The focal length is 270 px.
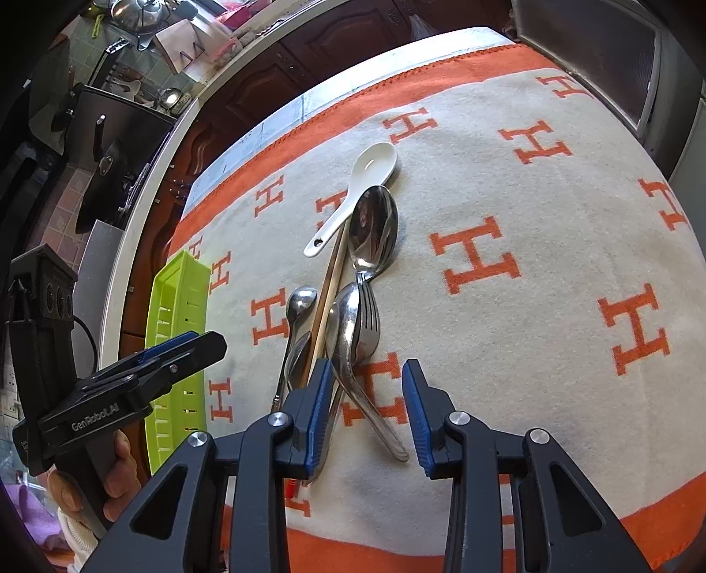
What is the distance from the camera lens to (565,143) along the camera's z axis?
0.451 feet

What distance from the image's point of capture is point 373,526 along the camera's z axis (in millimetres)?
139

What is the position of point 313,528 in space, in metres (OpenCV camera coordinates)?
(-0.042, 0.179, 0.157)

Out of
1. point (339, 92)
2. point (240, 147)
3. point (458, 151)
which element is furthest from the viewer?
point (240, 147)

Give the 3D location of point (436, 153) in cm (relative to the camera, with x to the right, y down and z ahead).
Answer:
(5.8, -12.2, 19.1)

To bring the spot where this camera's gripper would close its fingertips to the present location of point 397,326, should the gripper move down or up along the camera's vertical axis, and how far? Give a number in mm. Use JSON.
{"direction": "up", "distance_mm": 21}

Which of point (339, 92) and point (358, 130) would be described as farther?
point (339, 92)

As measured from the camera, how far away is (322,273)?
0.701ft

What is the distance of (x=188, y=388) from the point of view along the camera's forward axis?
241mm

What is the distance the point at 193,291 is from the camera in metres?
0.279

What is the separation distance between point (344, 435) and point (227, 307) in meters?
0.189

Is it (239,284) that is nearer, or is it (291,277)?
(291,277)

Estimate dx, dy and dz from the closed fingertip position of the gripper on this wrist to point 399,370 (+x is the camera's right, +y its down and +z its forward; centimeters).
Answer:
(2.0, 0.5, 3.4)

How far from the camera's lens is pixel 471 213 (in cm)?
16.6

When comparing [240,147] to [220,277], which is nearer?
[220,277]

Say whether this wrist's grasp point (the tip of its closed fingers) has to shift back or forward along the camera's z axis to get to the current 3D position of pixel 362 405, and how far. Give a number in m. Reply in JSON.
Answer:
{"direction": "forward", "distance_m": 0.023}

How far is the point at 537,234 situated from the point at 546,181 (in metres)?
0.045

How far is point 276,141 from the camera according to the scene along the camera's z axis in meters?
0.323

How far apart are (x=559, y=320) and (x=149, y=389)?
0.224 m

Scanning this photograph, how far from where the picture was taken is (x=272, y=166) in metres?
0.305

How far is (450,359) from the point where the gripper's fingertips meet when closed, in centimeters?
5.3

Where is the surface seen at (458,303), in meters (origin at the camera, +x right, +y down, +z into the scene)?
(0.056, 0.000, 0.157)

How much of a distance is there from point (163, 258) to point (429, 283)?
633 millimetres

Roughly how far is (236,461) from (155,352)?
161 millimetres

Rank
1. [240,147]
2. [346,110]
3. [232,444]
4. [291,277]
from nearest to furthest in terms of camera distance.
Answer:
[232,444] < [291,277] < [346,110] < [240,147]

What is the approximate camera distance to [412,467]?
14.2 centimetres

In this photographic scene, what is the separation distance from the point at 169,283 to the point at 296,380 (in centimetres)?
30.4
